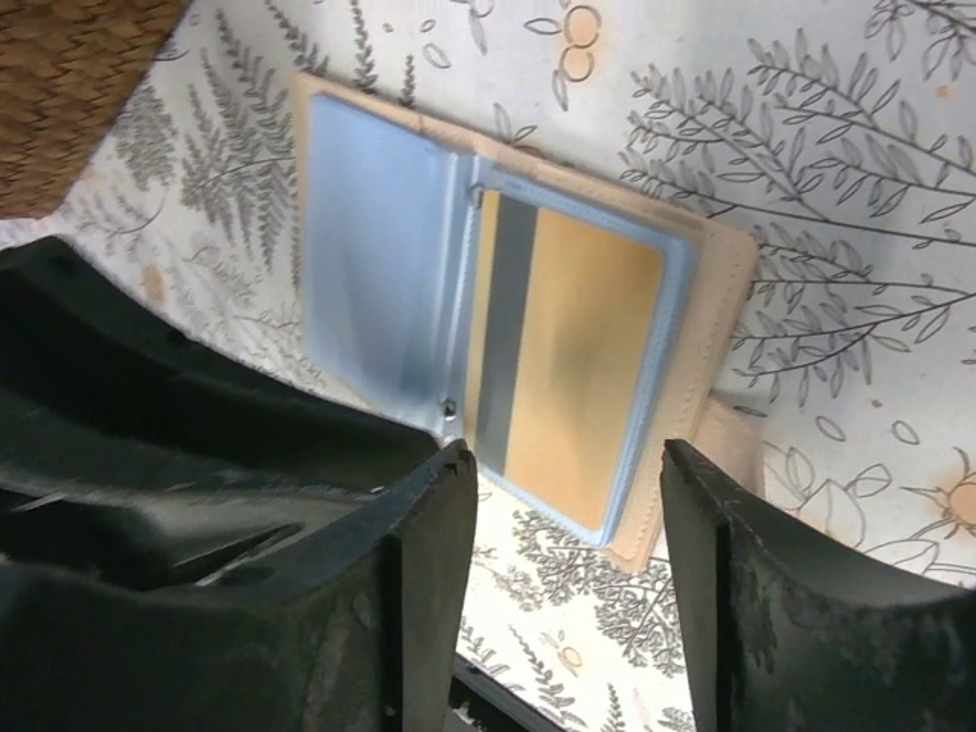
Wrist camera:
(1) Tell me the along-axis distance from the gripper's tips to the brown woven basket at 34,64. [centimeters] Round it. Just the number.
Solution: 15
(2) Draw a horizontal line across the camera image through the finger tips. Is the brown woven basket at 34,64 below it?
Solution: no
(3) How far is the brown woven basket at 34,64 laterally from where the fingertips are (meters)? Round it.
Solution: 0.19 left
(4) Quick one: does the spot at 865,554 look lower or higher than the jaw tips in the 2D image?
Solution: lower
